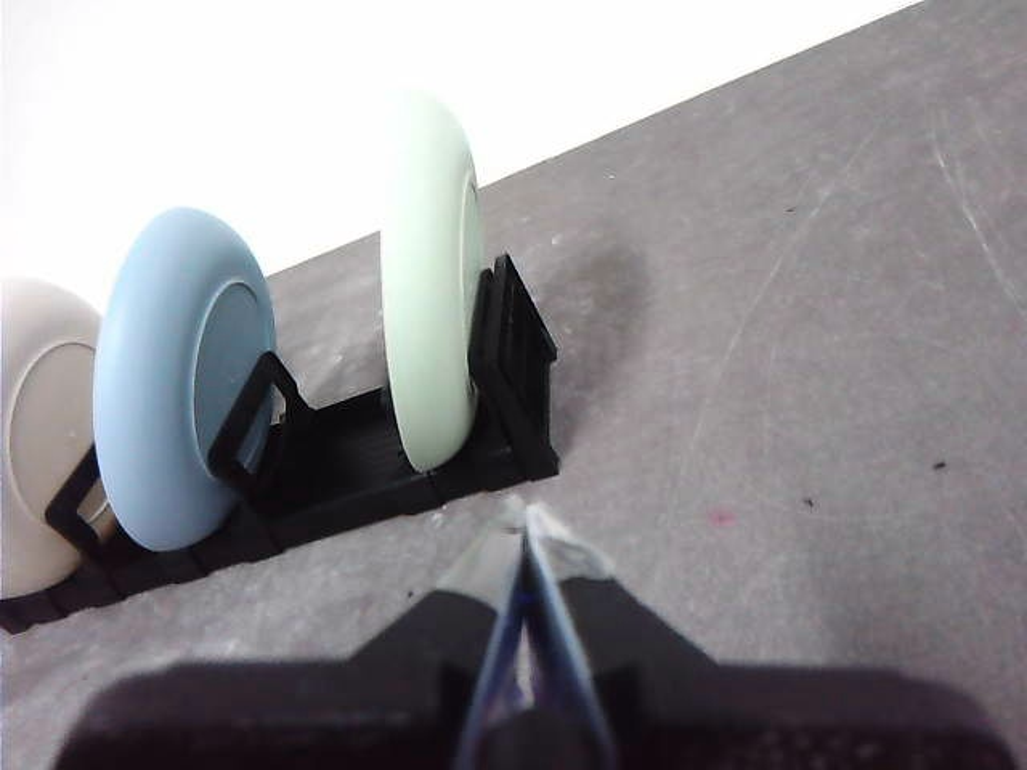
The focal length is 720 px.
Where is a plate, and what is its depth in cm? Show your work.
Position in the image: (186, 329)
Endpoints: (136, 540), (217, 220)
Apparent size = sqrt((217 - 136)^2 + (540 - 220)^2) = 330 px
Real size ≈ 18.0 cm
Depth = focal length * real size / apparent size = 720 * 18.0 / 330 = 39.3 cm
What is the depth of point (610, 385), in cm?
42.5
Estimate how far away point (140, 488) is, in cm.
35.5
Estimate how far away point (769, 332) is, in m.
0.401
